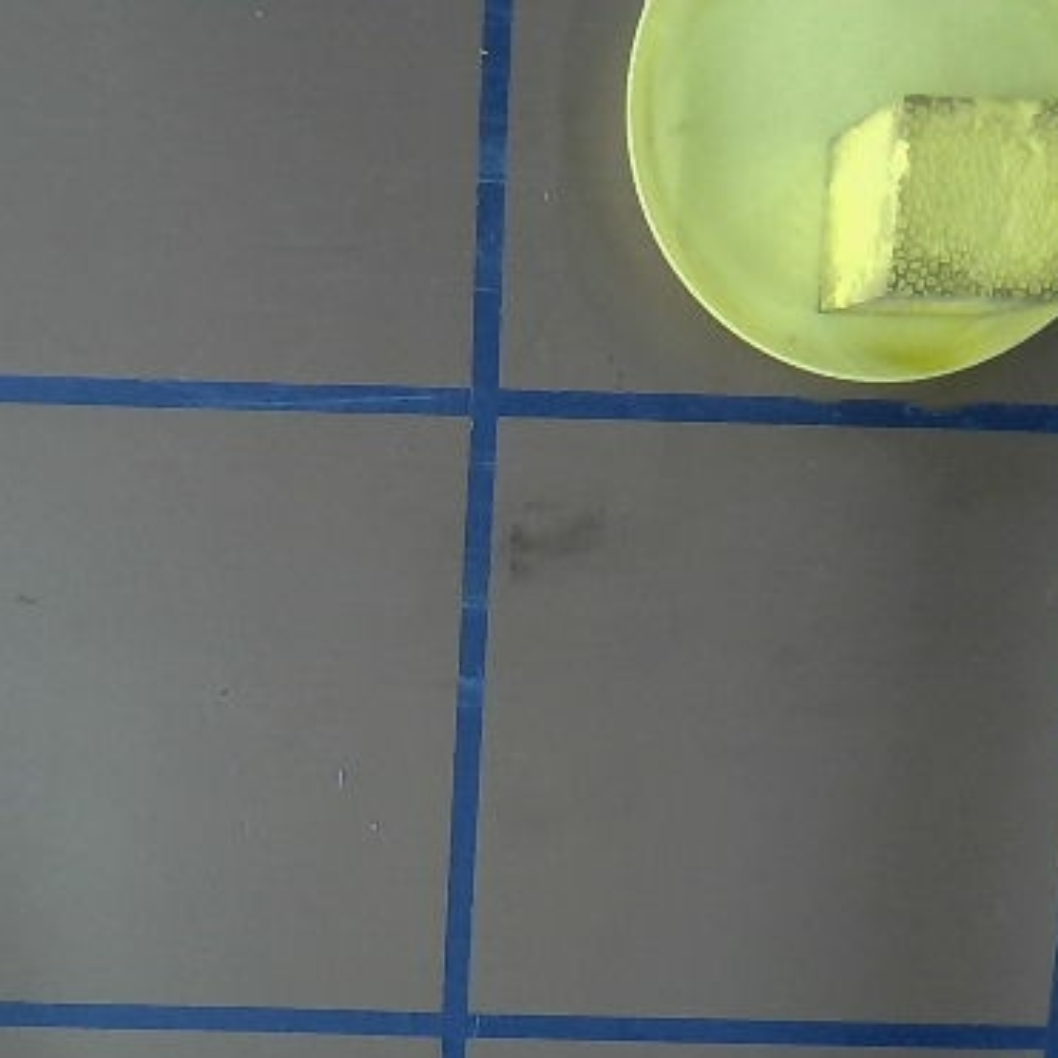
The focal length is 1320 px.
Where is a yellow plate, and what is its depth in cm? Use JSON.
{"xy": [745, 86], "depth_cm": 46.2}
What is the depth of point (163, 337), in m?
0.475
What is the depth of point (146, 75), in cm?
46.1
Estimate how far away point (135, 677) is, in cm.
49.5
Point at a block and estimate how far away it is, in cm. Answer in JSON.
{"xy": [953, 186], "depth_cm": 40.8}
